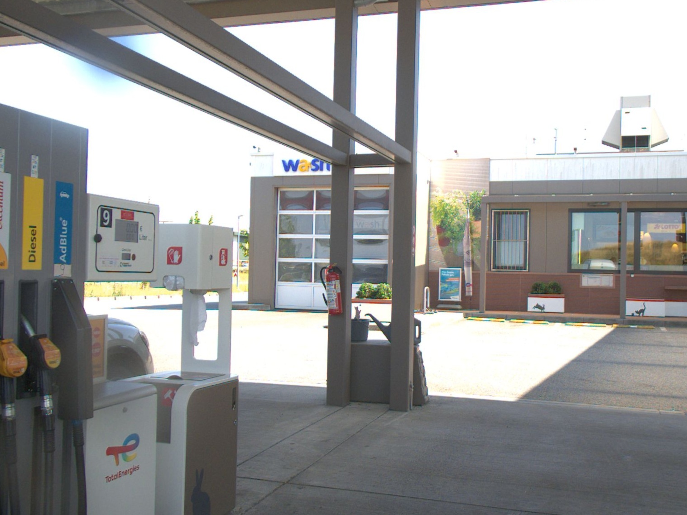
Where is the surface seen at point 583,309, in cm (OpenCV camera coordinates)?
(684, 142, 2059)

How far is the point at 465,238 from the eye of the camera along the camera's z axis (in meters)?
21.6

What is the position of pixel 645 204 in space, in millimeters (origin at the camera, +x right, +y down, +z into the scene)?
(8460, -1415, 20148)

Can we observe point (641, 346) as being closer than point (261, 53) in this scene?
No

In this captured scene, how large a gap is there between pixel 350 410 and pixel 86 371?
4814mm

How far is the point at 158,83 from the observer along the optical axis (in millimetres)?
4551

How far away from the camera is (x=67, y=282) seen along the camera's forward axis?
2.82 metres

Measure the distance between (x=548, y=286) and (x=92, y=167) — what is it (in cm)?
1891

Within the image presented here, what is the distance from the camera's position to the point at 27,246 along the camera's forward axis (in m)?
2.75

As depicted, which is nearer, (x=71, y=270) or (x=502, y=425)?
(x=71, y=270)

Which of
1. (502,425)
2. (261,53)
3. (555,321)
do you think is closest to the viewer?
(261,53)

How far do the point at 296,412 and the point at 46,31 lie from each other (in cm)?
450

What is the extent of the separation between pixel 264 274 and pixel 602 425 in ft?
52.9

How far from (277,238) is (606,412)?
1568 cm

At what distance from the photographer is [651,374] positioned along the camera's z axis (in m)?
10.3

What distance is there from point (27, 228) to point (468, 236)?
762 inches

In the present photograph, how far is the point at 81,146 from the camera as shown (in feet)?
9.88

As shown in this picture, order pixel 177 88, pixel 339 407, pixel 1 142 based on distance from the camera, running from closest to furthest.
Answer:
1. pixel 1 142
2. pixel 177 88
3. pixel 339 407

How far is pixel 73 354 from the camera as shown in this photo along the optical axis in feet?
9.27

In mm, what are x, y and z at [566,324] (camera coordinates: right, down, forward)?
(5654, 1624, 18328)

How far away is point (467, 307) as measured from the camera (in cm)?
2172

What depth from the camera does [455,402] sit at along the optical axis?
312 inches

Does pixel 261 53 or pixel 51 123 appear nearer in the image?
pixel 51 123
